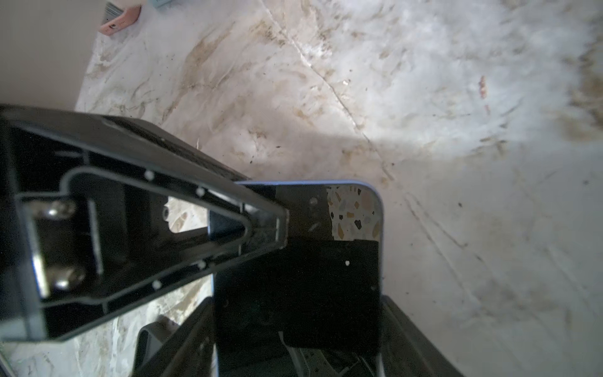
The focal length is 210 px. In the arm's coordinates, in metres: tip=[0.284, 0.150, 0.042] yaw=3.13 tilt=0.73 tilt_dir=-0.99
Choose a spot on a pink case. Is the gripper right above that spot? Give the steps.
Pink case: pixel (126, 19)
Spot straight below the gripper: (295, 307)
Offset right in the picture: about -0.197 m
Offset up in the picture: about 0.226 m
Picture right, in the arm's axes = (cos(yaw), sin(yaw)) = (cos(3.13), sin(3.13)) = (-1.000, 0.012)
Picture up, in the arm's axes = (-sin(yaw), cos(yaw)) = (-0.012, -1.000)
Move = offset right * picture right + offset up * picture up = -0.197 * (-1.000, 0.012) + 0.226 * (-0.012, -1.000) = (0.194, -0.228) m
Goal = tip + move = (0.284, 0.150) + (0.194, -0.228) = (0.478, -0.078) m
Length of the move = sqrt(0.194^2 + (-0.228)^2) = 0.299 m
Lined up (within 0.02 m)? 0.299 >= 0.02, so no
